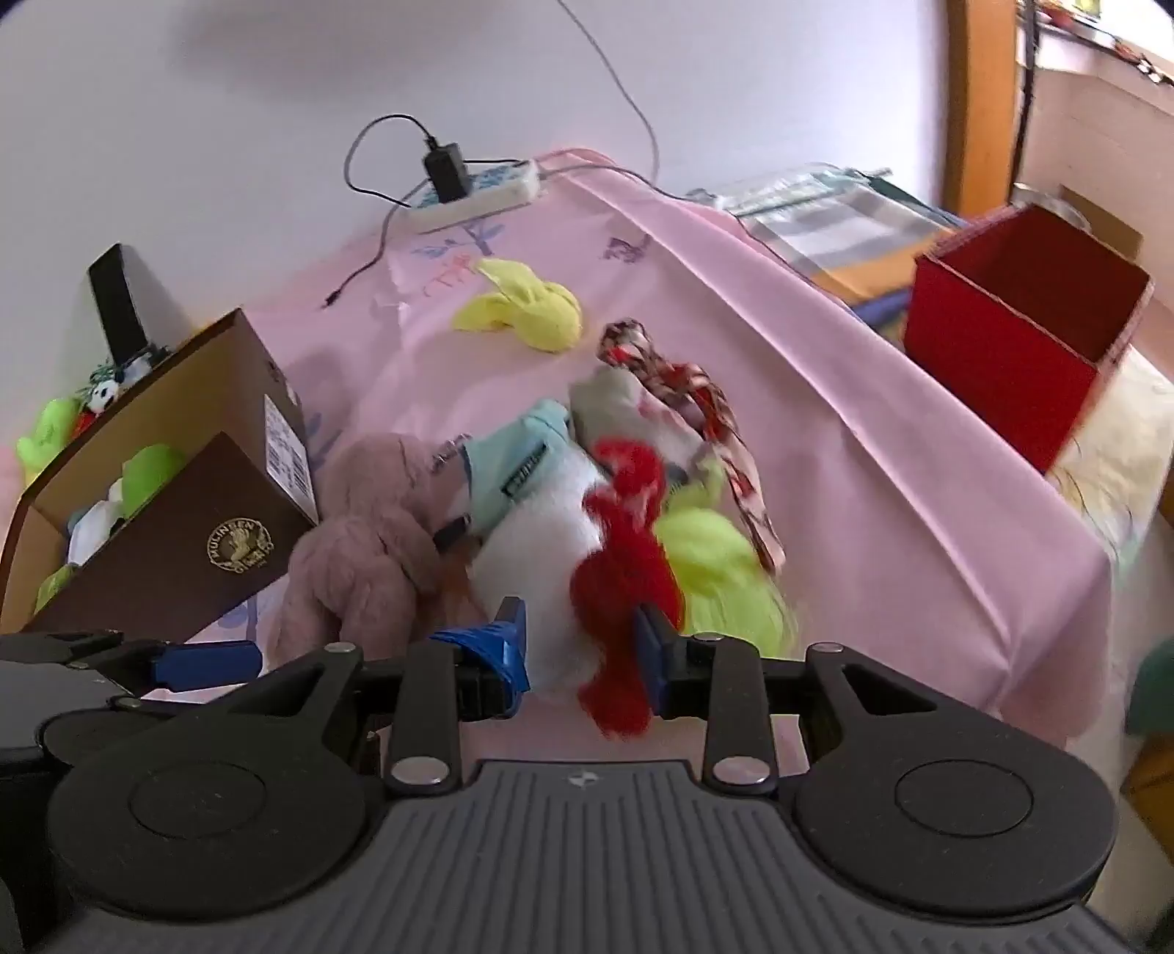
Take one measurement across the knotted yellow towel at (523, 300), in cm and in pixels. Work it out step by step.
True span ≈ 4.8 cm
Edge pixels: (515, 332), (531, 270)
Span in pixels = √((531 − 515)² + (332 − 270)²) = 64 px
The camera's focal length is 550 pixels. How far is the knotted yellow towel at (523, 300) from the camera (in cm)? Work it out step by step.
Depth = focal length × true span / span in pixels = 550 × 4.8 / 64 = 41.2 cm
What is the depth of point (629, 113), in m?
0.71
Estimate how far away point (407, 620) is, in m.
0.26
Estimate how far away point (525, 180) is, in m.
0.59
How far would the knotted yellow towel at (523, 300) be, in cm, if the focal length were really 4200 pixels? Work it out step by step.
Depth = focal length × true span / span in pixels = 4200 × 4.8 / 64 = 315.0 cm
